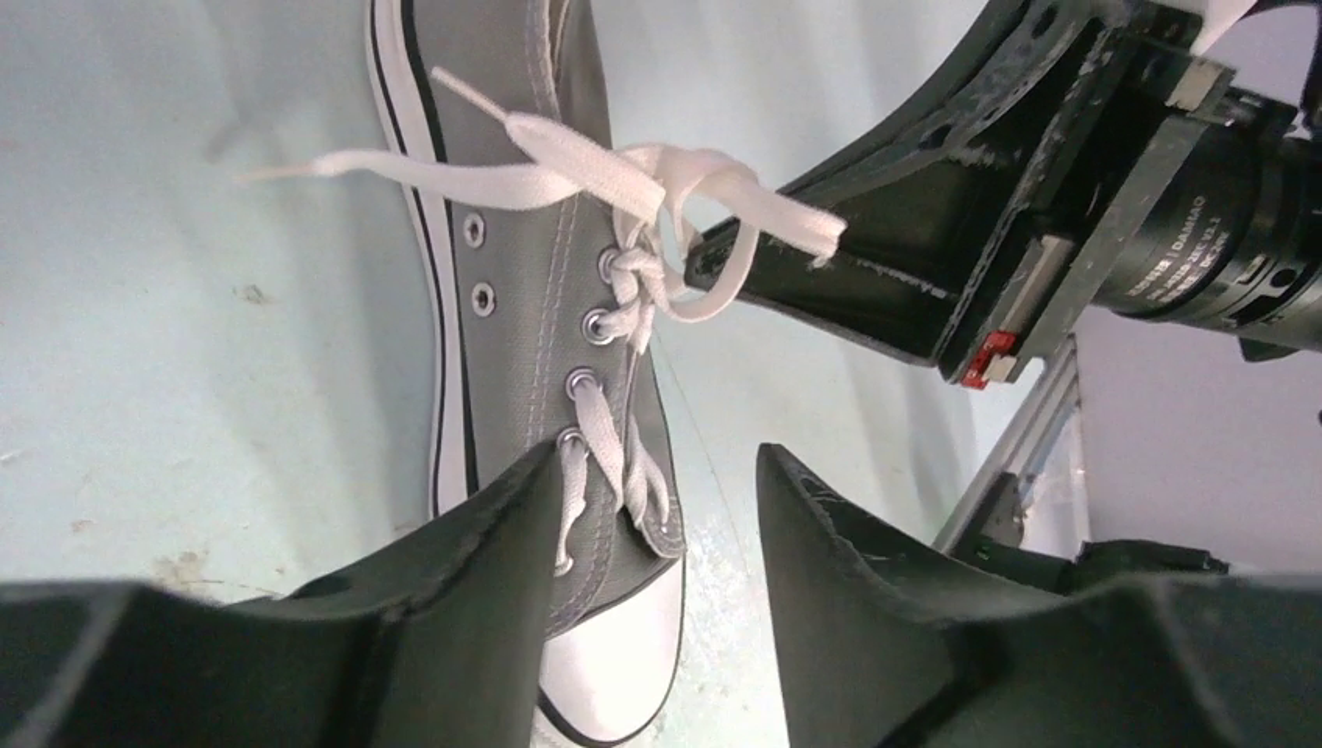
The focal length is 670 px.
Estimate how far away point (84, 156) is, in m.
0.147
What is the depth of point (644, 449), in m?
0.219
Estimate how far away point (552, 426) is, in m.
0.177
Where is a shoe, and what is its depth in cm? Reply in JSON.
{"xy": [538, 234], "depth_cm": 16.5}
